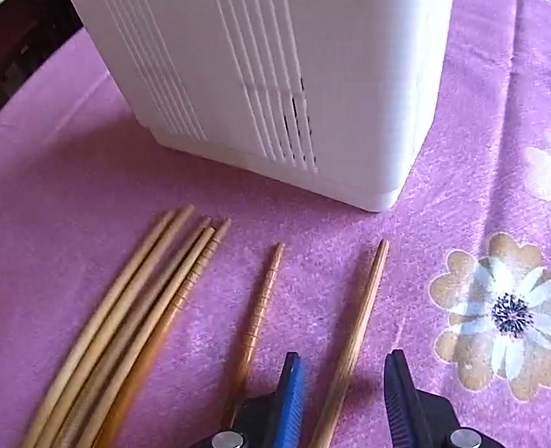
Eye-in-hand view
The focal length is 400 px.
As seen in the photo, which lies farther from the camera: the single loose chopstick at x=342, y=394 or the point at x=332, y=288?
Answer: the point at x=332, y=288
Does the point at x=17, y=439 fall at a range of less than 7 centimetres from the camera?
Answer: no
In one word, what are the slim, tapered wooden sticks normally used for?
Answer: Eating
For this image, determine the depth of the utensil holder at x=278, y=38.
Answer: 10.2 centimetres
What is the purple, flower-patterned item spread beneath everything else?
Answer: A tablecloth
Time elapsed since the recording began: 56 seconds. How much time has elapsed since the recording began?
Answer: 56 seconds
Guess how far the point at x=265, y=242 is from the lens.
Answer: 16.1 centimetres
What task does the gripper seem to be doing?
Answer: It seems to be picking up a chopstick, probably to put it in the white container.
